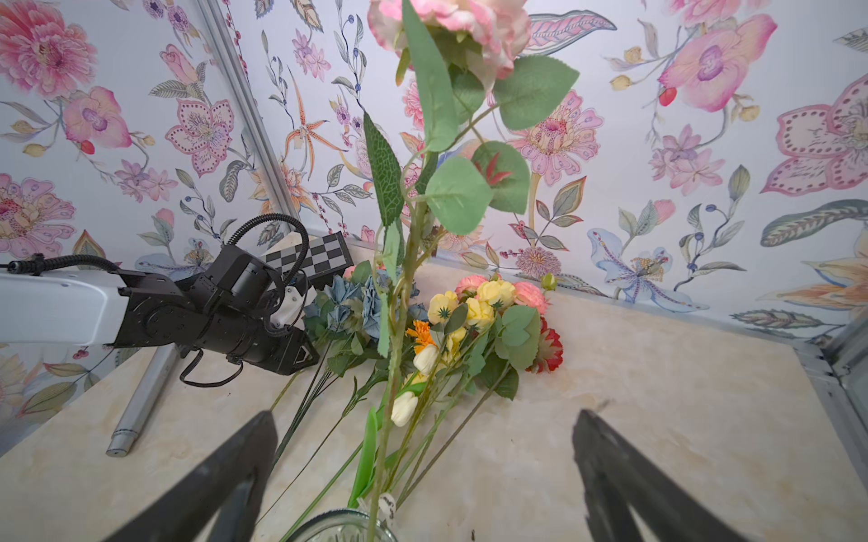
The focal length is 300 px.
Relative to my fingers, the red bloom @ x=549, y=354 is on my right.
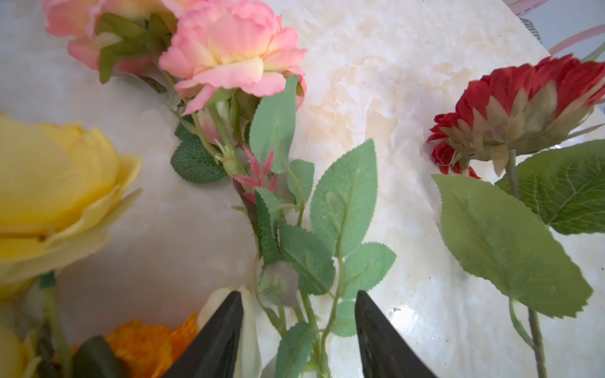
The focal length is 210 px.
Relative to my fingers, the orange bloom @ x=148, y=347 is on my left.
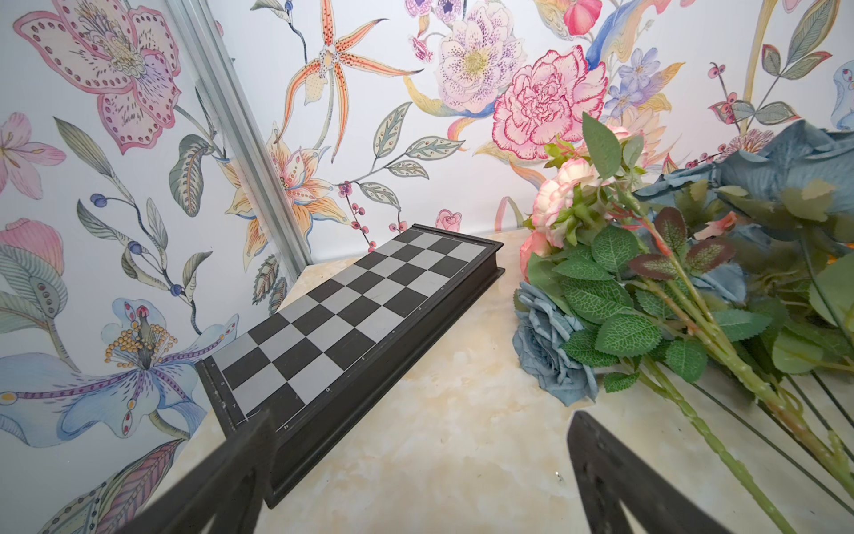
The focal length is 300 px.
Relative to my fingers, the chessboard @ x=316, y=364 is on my left.
